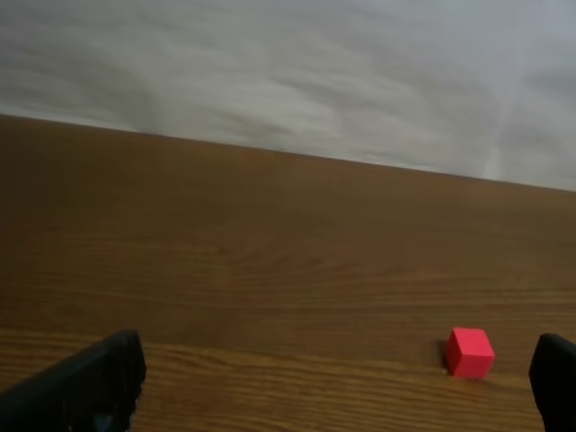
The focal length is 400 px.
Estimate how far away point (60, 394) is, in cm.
7.3
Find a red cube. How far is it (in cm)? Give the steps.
Location: (469, 350)
Opposite edges: (445, 352), (493, 352)
Apparent size = 493 - 445 = 48 px
True size ~ 3.6 cm
Distance = focal length * true size / apparent size = 400 * 3.6 / 48 = 30.0 cm
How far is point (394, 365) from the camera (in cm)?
31.4
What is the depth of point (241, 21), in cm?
54.8
